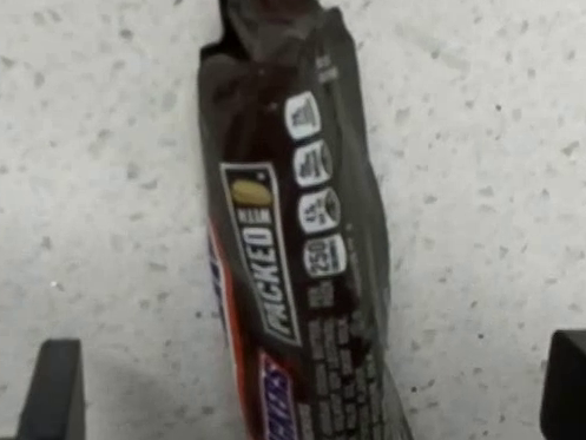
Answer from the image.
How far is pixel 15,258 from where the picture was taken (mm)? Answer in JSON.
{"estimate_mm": 171}
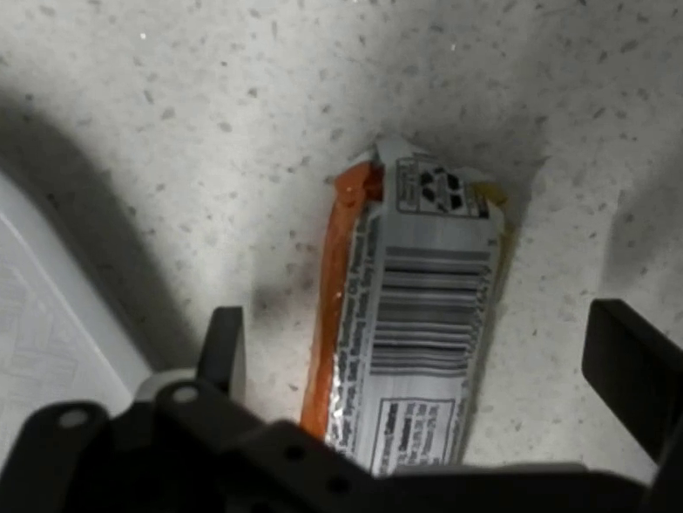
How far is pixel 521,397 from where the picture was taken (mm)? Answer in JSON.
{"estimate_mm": 193}
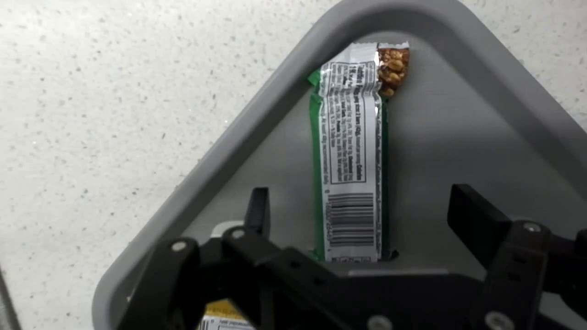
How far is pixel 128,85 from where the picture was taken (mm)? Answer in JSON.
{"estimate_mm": 198}
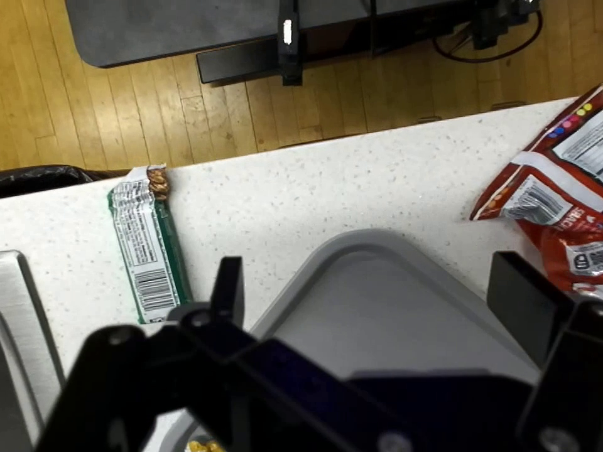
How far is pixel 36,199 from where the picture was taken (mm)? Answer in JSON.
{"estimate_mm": 362}
